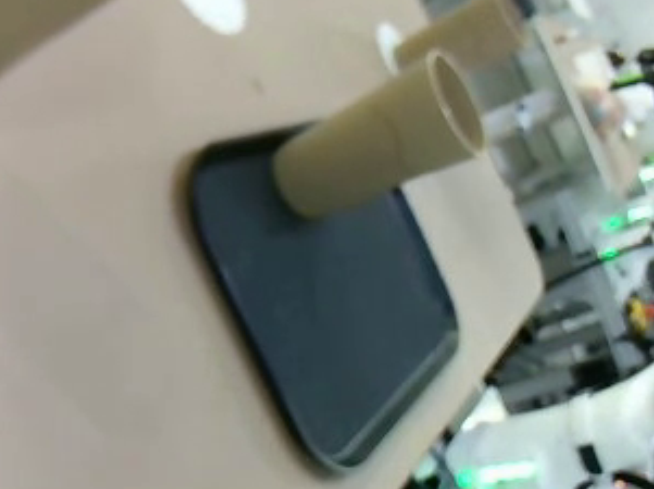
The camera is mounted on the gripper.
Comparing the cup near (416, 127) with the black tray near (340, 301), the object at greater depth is the black tray.
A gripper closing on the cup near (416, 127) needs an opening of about 6.9 cm.
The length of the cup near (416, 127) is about 17.1 cm.
